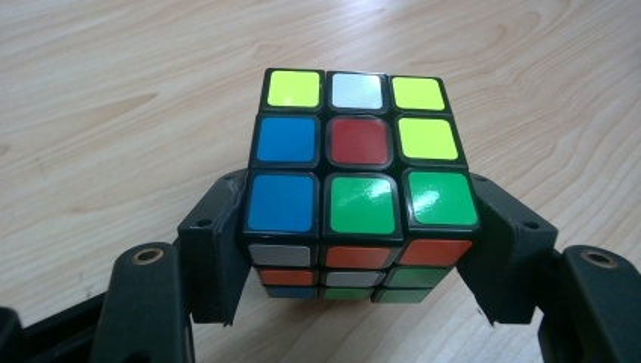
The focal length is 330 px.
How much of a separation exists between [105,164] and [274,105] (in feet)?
0.373

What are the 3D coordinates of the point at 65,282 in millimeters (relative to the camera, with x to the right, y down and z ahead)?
(-102, 40, 131)

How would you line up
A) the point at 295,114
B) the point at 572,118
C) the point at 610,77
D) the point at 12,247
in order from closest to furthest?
the point at 295,114, the point at 12,247, the point at 572,118, the point at 610,77

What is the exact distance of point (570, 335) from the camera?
0.062 metres

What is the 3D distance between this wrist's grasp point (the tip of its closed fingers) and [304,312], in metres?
0.053

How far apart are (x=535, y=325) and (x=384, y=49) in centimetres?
18.1

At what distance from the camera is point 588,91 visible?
22.4 centimetres

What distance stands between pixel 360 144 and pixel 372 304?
0.263 feet

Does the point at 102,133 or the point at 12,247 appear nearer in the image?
the point at 12,247

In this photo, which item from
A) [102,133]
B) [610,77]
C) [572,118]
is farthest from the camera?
[610,77]

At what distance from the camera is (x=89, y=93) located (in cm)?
18.1

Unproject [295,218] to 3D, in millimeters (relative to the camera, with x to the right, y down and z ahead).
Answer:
(-6, 9, 78)

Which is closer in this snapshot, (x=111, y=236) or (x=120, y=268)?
(x=120, y=268)

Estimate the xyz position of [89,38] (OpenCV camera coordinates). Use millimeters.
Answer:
(-144, -89, 203)

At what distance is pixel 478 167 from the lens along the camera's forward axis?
7.12 inches

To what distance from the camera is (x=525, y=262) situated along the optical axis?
0.230ft

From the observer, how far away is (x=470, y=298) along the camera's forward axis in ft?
0.470

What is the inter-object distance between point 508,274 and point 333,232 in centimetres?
3.9

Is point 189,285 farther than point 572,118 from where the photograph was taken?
No

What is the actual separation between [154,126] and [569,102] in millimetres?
258

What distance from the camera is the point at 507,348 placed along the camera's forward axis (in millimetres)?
134

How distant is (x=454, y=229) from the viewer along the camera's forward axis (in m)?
0.077

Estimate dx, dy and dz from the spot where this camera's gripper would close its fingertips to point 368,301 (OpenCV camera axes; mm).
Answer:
(10, 43, 25)

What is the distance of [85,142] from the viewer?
164 mm

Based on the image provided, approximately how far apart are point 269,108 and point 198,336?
92 millimetres

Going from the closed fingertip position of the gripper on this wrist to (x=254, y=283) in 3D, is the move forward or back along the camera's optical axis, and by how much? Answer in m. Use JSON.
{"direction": "forward", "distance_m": 0.024}

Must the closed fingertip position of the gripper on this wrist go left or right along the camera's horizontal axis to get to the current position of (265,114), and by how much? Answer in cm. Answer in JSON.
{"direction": "left", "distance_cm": 2.5}
